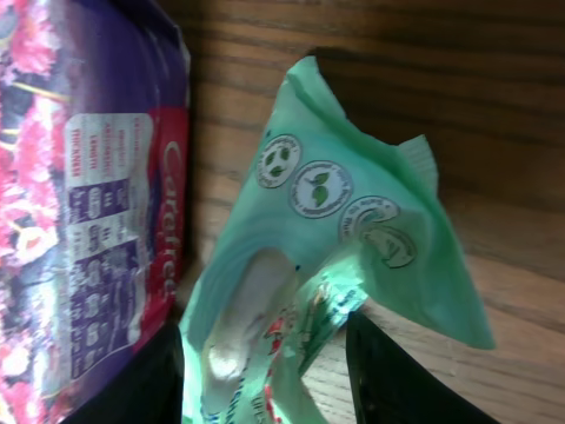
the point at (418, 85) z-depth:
11.1 cm
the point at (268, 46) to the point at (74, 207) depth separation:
3.4 cm
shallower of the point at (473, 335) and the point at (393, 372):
The point at (393, 372)
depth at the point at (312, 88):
10.4 cm
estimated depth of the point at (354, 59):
11.3 cm
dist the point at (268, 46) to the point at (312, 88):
2.5 cm
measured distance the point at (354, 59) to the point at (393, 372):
8.6 cm
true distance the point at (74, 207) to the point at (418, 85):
9.6 cm
